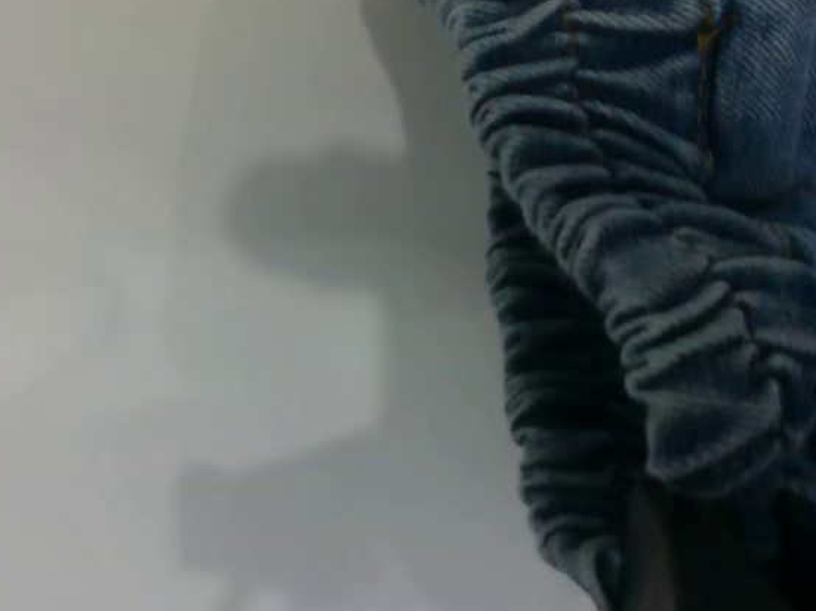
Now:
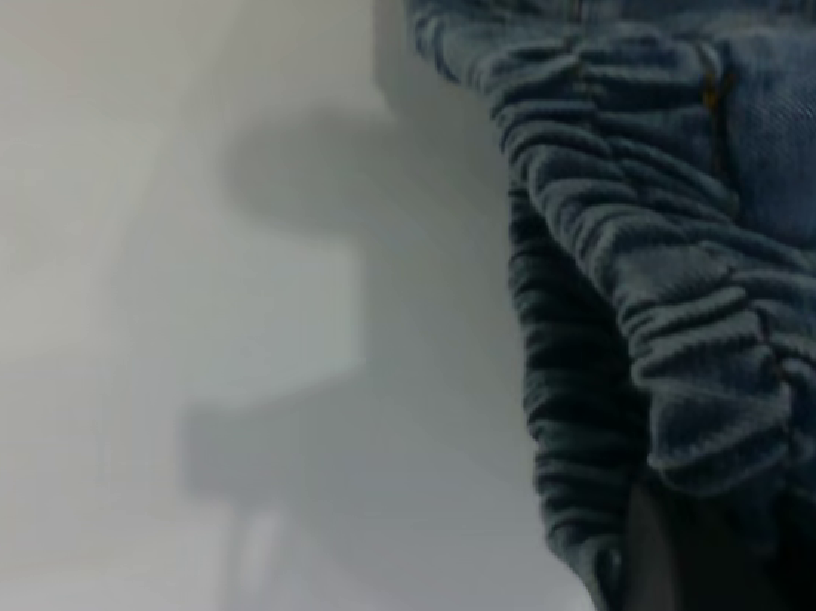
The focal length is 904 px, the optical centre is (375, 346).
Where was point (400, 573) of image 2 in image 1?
[392, 520]
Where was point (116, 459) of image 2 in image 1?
[53, 399]
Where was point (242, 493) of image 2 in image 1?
[203, 434]
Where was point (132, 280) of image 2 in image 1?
[64, 187]
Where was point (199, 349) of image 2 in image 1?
[146, 266]
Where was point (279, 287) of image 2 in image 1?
[236, 189]
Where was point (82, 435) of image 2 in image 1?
[12, 372]
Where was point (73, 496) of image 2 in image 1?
[5, 444]
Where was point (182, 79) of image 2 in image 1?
out of view
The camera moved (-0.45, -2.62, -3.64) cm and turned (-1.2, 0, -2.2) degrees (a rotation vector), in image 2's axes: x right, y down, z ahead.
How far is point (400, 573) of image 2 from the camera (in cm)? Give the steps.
Match in image 1: (392, 520)
Lens distortion: small
Corrected for the turn = (392, 520) rotated by (1.2, 0, 2.2) degrees = (386, 501)
Disparity in y = 501 − 573 = -72 px
Pixels from centre = 501 − 346 = 155 px
Depth = (focal length × move down − pixels from centre × move ahead) ÷ disparity = (904 × (-2.62) − 155 × (-3.64)) ÷ (-72) = (-2368.48 − (-564.2)) ÷ (-72) = -1804.28 ÷ (-72) = 25.1 cm
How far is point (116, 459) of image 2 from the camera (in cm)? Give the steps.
Match in image 1: (53, 399)
Lens distortion: small
Corrected for the turn = (53, 399) rotated by (1.2, 0, 2.2) degrees = (52, 368)
Disparity in y = 368 − 459 = -91 px
Pixels from centre = 368 − 346 = 22 px
Depth = (focal length × move down − pixels from centre × move ahead) ÷ disparity = (904 × (-2.62) − 22 × (-3.64)) ÷ (-91) = (-2368.48 − (-80.08)) ÷ (-91) = -2288.4 ÷ (-91) = 25.1 cm
